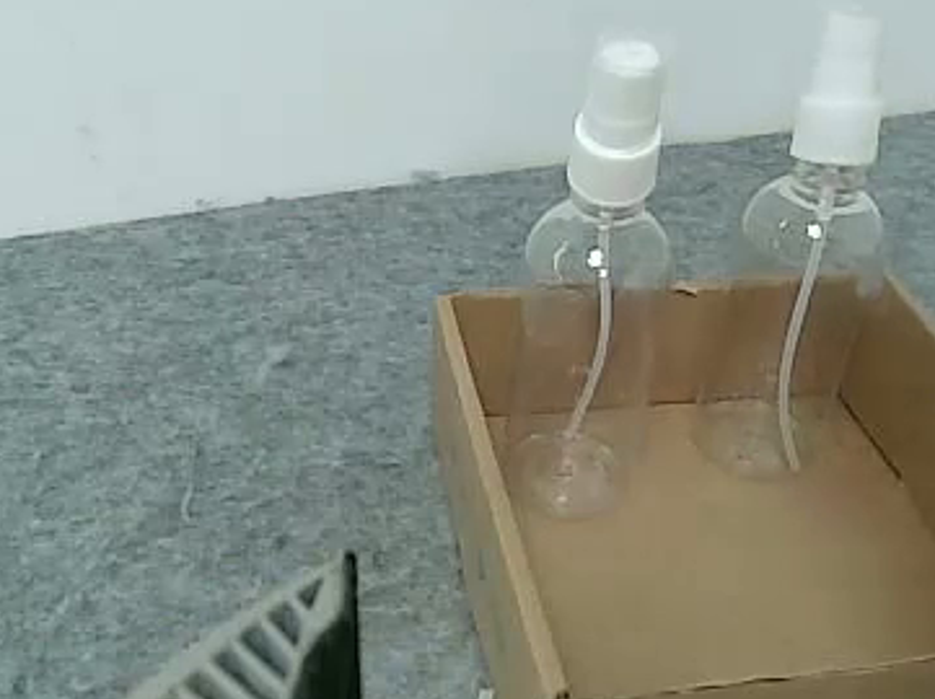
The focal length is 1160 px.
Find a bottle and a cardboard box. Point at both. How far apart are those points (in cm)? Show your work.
Bottle: pixel (809, 267), depth: about 38.1 cm
Cardboard box: pixel (729, 622), depth: about 36.3 cm
Offset in the image plane: about 11.6 cm
Depth offset = 38.1 - 36.3 = 1.8 cm
Total distance = sqrt(offset in the image plane^2 + depth offset^2) = sqrt(11.6^2 + 1.8^2) = 11.7 cm
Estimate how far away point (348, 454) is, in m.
0.411
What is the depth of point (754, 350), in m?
0.414
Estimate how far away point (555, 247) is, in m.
0.348
